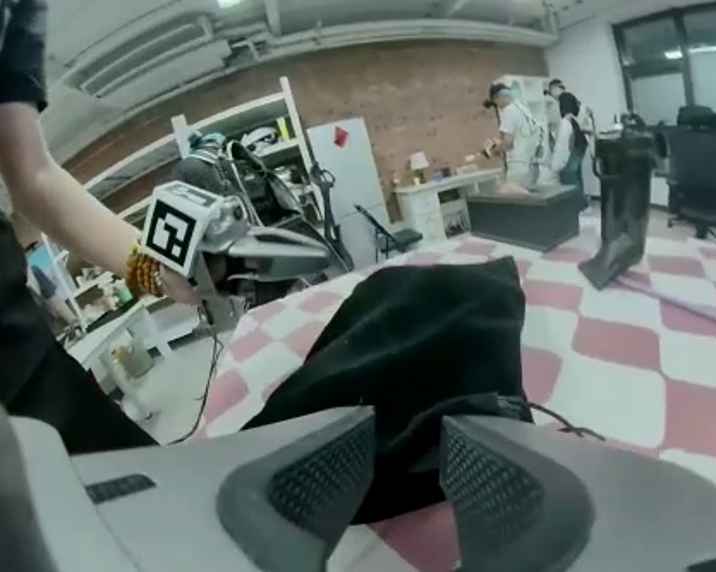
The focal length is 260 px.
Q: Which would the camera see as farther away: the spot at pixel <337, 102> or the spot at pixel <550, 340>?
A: The spot at pixel <337, 102>
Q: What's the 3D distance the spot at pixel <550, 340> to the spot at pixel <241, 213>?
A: Roughly 0.4 m
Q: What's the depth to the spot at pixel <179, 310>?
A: Roughly 2.7 m
